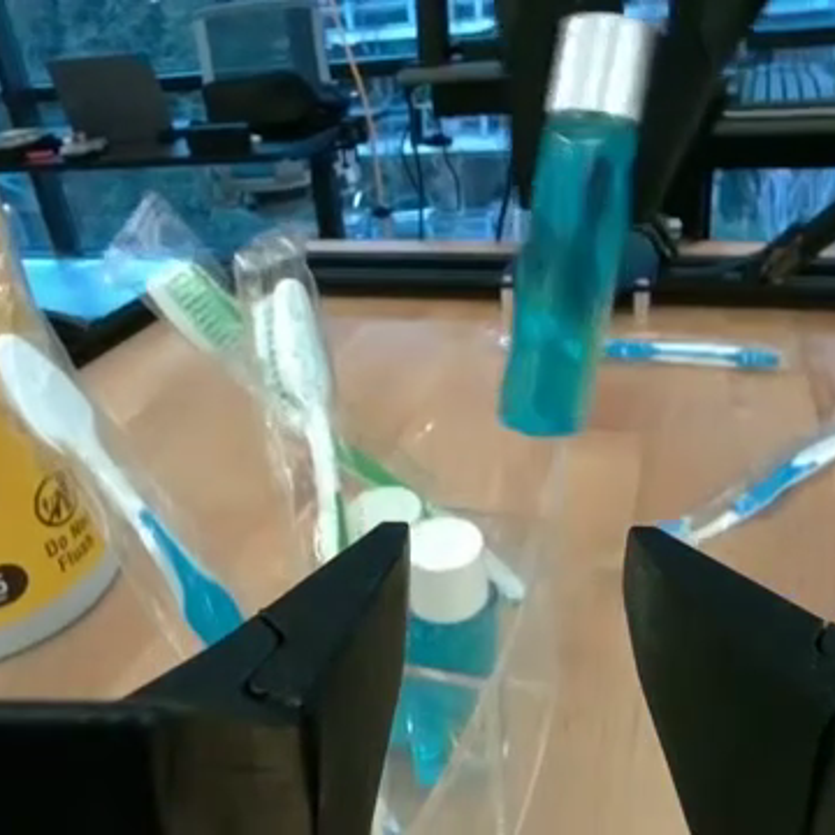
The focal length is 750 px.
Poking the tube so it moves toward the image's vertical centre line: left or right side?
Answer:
right
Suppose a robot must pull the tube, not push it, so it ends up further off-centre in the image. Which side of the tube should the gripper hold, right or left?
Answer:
right
